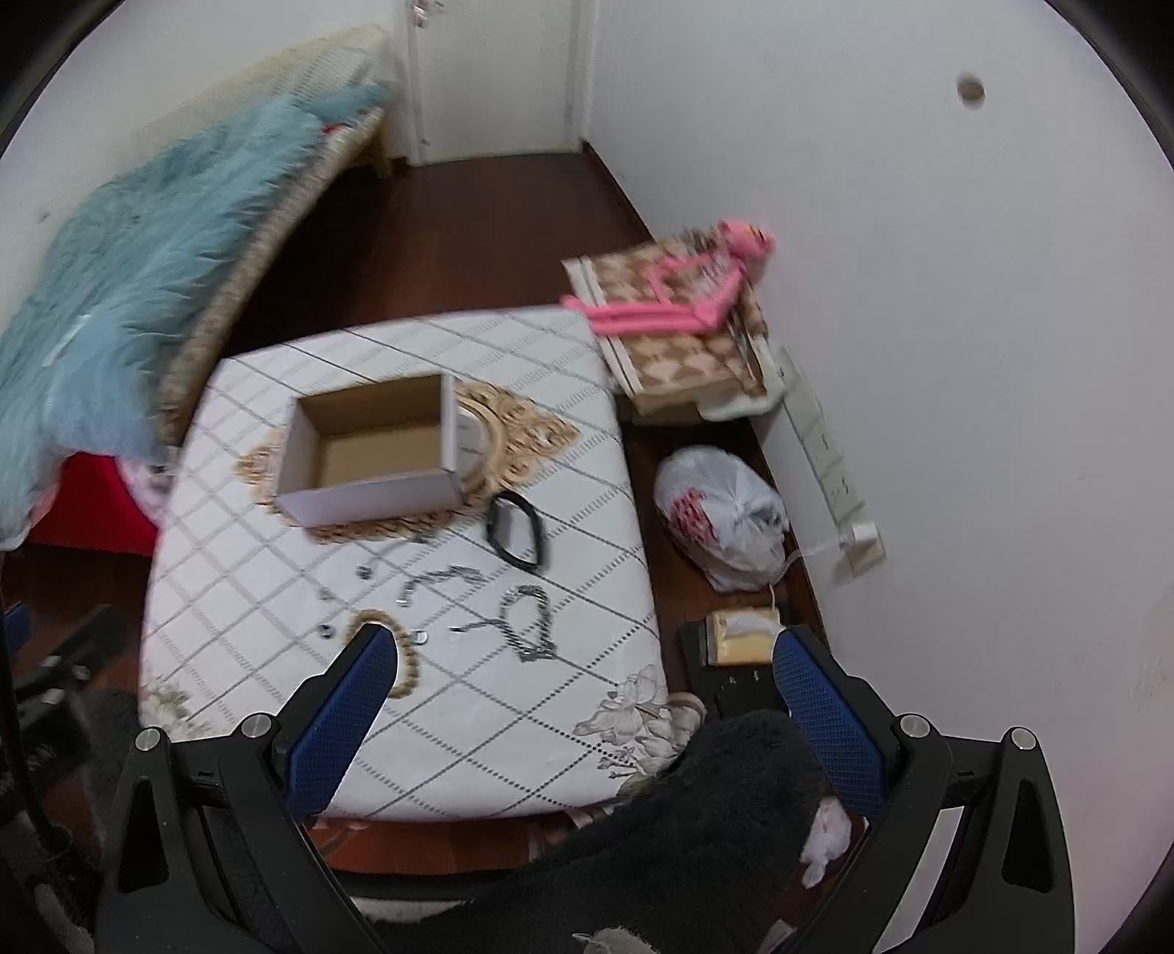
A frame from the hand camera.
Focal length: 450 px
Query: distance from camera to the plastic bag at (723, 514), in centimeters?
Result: I'd estimate 73.6 centimeters.
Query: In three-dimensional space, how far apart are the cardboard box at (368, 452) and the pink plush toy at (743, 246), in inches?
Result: About 29.6 inches apart.
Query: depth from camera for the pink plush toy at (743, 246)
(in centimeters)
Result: That's 73.8 centimeters.
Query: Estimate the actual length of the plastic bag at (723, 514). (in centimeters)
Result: 32.3 centimeters end to end.
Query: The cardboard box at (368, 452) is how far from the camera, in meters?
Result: Its depth is about 0.443 meters.
